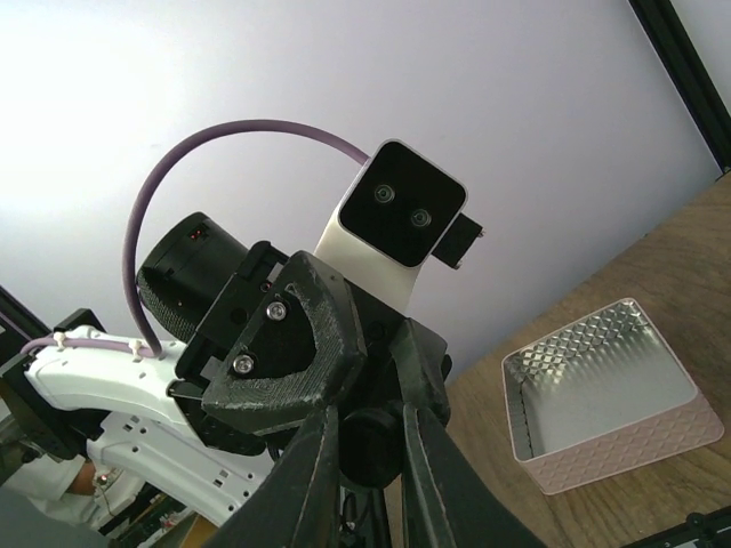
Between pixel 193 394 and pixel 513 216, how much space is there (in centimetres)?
57.4

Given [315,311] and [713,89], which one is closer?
[315,311]

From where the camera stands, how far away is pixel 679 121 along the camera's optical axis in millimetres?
691

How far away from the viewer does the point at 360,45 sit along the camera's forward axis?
0.627m

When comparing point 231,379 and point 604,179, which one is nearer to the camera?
point 231,379

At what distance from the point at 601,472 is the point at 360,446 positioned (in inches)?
16.42

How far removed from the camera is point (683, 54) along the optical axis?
64.1 centimetres

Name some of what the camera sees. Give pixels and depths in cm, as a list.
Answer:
- pink-rimmed box (624,441): 38.8 cm

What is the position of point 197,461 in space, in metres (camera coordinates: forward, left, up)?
(0.434, 0.163, -0.185)

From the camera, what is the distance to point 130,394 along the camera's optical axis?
1.112 feet

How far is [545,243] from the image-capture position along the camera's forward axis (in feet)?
2.393

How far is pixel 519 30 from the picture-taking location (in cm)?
63.9

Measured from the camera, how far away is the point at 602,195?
2.345 feet

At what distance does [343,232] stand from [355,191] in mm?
18

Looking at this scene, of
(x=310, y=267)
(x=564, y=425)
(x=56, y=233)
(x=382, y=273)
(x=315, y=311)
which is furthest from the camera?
(x=56, y=233)

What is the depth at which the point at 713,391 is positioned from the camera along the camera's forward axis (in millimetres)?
408

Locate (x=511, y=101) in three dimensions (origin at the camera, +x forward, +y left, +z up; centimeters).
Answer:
(66.5, -22.2, 26.0)

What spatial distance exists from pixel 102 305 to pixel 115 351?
39.9cm
